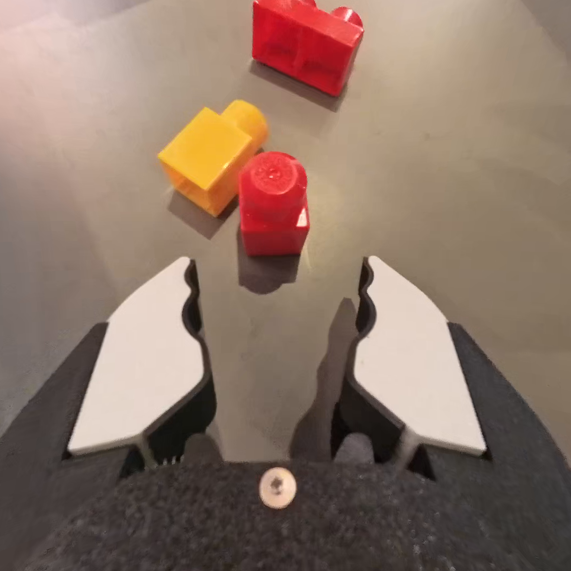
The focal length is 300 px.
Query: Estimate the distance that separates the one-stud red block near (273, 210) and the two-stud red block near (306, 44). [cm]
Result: 12.4 cm
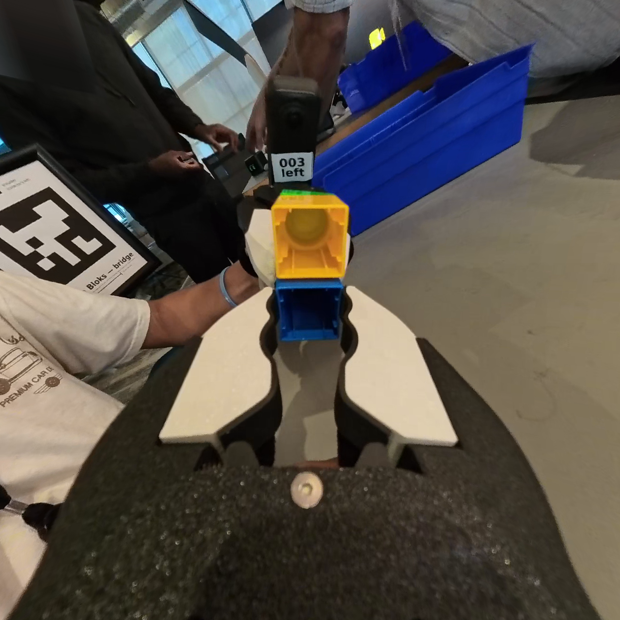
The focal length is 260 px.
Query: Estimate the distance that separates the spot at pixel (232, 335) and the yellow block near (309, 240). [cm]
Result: 5.4 cm
